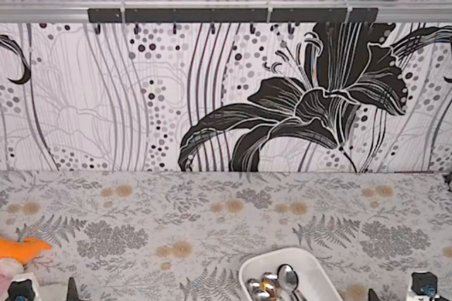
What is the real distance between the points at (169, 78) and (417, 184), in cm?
64.0
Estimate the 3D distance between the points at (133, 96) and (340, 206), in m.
0.528
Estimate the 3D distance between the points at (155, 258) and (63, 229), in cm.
22.2
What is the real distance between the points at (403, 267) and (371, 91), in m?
0.378
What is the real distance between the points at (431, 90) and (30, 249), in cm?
91.6
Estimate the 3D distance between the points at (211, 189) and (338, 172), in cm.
32.1
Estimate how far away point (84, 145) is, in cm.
120.4
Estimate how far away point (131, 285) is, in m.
1.052
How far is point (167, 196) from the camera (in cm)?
120.1
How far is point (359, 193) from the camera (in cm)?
121.1
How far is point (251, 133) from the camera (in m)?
1.194
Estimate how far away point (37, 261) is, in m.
1.088
